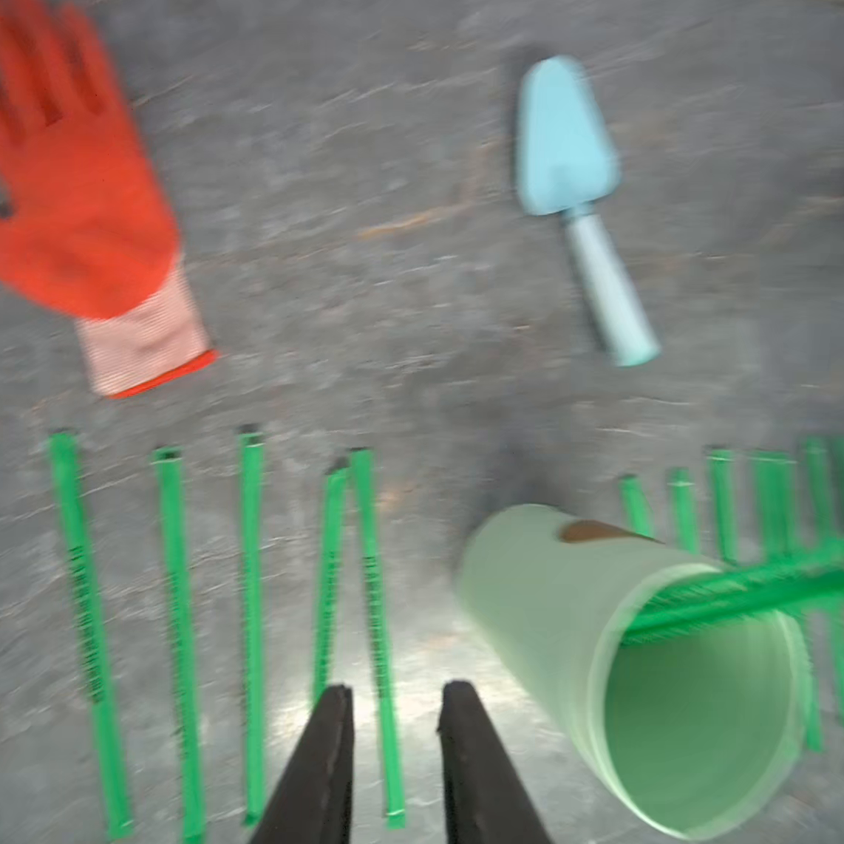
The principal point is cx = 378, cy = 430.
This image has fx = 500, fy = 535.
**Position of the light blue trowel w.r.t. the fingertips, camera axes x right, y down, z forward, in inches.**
(5.0, -9.3, 10.2)

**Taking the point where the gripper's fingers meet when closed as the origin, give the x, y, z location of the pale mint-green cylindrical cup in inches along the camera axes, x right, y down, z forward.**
(6.0, 3.6, 6.6)

